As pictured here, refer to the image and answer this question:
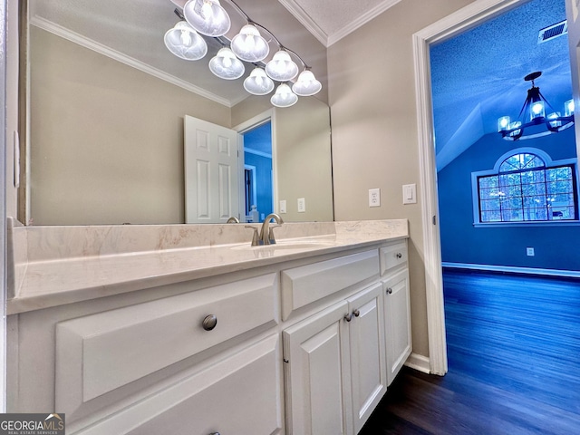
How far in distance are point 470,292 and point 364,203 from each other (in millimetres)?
2426

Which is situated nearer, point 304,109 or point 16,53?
point 16,53

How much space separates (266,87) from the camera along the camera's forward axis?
149cm

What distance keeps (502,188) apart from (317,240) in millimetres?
4434

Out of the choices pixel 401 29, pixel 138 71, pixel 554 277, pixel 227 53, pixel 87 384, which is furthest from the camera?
pixel 554 277

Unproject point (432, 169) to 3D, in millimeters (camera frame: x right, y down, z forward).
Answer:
(850, -289, 1444)

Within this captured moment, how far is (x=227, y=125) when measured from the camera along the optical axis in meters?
1.26

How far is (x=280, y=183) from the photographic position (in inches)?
62.2

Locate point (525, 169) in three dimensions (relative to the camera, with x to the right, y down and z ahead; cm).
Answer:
(385, -78, 397)

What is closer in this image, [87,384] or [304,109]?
[87,384]

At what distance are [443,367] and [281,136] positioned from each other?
5.62 ft

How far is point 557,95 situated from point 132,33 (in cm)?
474

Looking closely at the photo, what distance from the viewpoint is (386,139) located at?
161 cm

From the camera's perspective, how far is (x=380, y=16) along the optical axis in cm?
167

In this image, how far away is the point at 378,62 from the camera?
1.68 meters

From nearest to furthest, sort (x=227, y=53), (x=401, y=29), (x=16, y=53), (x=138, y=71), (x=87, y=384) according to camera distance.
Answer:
(x=87, y=384)
(x=16, y=53)
(x=138, y=71)
(x=227, y=53)
(x=401, y=29)

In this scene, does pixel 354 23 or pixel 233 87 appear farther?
pixel 354 23

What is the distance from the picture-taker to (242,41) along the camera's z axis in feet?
4.33

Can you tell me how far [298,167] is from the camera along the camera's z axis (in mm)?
1732

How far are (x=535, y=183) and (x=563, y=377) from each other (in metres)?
3.82

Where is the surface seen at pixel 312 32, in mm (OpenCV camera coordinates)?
(170, -1415, 1852)

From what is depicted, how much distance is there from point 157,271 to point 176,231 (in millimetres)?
561

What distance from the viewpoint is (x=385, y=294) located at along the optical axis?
120cm
